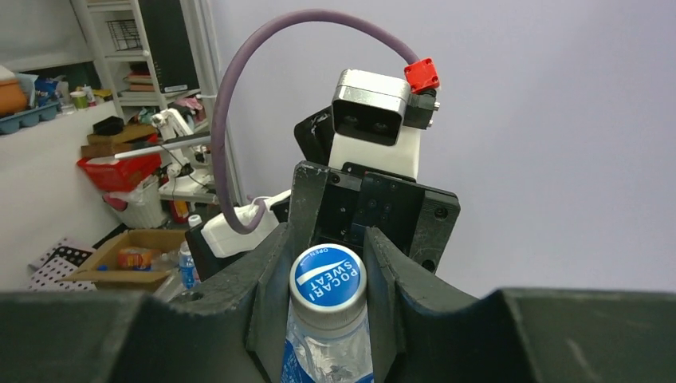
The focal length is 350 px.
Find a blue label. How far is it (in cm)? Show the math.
Position in the image: (327, 271)
Edge pixels: (295, 277), (359, 277)
Span in pixels = 359 − 295 = 64 px
True span ≈ 2.4 cm
Depth = focal length × true span / span in pixels = 350 × 2.4 / 64 = 13.1 cm
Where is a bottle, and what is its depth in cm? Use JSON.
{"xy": [327, 347], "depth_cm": 13.1}
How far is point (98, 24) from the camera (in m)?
2.535
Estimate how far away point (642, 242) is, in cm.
61.5
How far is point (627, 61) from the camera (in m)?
0.492
